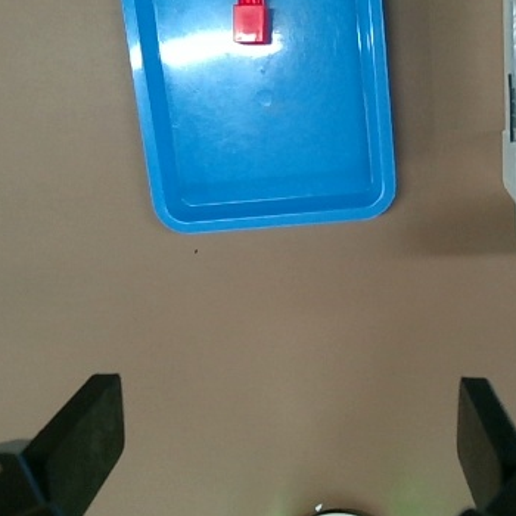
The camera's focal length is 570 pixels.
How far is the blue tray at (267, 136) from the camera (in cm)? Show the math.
Real size ≈ 26.2 cm
Opposite edges: (135, 74), (384, 50)
Size in the image = √((384 - 135)² + (74 - 50)²) = 250 px
Distance = focal length · real size / size in the image = 570 · 26.2 / 250 = 59.7 cm
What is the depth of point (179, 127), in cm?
63.2
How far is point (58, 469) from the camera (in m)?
0.116
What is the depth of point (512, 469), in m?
0.112
